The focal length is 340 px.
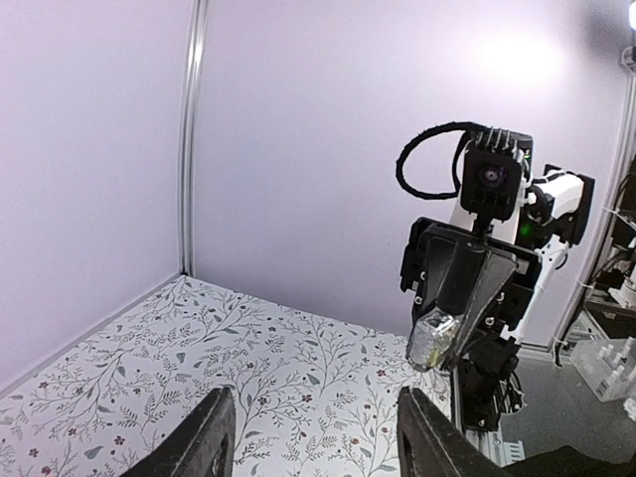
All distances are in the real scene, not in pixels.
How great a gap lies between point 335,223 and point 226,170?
0.299m

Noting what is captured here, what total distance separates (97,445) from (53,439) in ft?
0.249

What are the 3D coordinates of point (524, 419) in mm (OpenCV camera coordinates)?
(391, 348, 484)

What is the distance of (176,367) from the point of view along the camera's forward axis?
0.548 meters

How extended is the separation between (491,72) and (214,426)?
0.736 metres

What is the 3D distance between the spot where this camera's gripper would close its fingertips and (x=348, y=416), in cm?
47.7

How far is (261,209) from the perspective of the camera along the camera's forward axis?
80.8 centimetres

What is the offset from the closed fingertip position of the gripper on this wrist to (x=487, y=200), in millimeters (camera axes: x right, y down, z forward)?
(103, -72, 92)

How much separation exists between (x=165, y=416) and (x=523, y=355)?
76.9cm

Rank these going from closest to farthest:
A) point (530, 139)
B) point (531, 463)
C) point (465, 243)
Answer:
point (530, 139) → point (465, 243) → point (531, 463)

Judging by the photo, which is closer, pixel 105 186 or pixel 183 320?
pixel 105 186

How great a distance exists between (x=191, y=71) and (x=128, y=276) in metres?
0.523

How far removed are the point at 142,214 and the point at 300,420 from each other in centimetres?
56.2

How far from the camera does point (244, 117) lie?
0.756 m

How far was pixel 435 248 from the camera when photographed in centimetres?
21.1

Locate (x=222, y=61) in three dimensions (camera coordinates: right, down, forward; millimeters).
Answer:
(-226, -420, 730)

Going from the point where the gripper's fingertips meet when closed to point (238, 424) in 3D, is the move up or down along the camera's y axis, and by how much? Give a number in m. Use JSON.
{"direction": "down", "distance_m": 0.241}

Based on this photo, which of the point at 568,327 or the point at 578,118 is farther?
the point at 568,327

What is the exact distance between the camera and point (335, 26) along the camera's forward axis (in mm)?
637

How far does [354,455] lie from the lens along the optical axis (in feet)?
1.389

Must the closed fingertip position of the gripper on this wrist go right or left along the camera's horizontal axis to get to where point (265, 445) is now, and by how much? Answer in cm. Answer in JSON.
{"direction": "left", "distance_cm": 7.2}

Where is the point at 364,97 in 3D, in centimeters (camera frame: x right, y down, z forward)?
(10.3, -28.5, 66.8)

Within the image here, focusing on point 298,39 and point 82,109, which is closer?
point 82,109

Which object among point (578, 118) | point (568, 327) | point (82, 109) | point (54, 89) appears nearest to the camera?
point (54, 89)

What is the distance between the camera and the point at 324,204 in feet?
2.492

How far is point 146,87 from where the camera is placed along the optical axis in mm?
634

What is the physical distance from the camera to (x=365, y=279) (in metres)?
0.781
